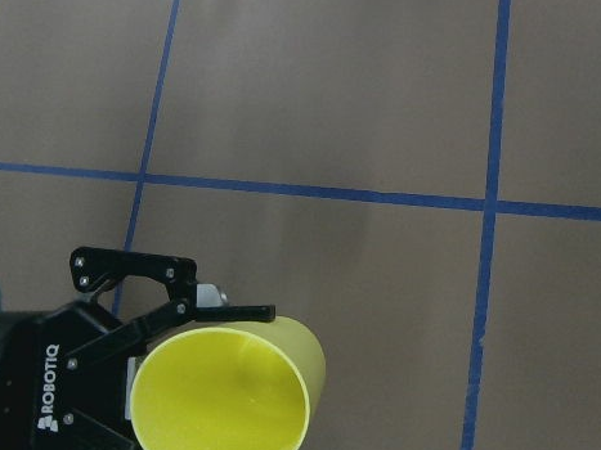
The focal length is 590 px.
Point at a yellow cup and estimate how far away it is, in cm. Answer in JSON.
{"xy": [231, 390], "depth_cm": 31.6}
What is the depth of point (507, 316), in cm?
44.3
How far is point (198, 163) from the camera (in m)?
0.615
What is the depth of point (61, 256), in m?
0.680
